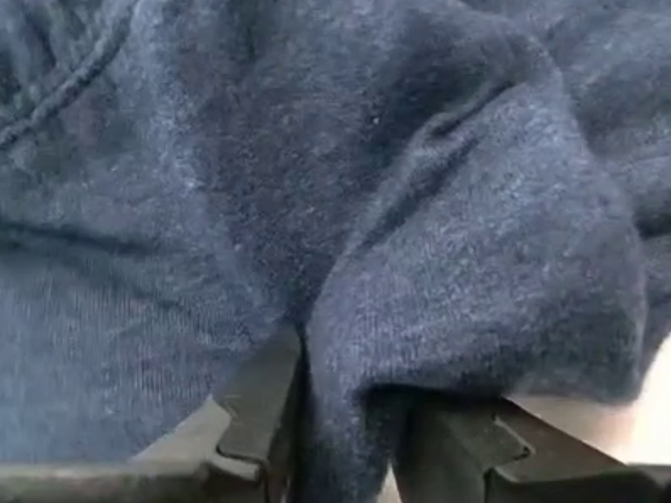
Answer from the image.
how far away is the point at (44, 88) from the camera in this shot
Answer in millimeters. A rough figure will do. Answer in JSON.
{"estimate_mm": 134}
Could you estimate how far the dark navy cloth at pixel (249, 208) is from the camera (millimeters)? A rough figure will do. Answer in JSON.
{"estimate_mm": 126}
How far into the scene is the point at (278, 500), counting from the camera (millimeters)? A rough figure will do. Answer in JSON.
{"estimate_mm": 69}
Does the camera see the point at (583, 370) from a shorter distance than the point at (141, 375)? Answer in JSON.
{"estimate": true}
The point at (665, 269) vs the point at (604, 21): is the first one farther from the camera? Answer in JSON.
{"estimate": false}
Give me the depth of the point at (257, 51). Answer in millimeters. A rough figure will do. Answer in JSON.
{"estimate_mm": 130}
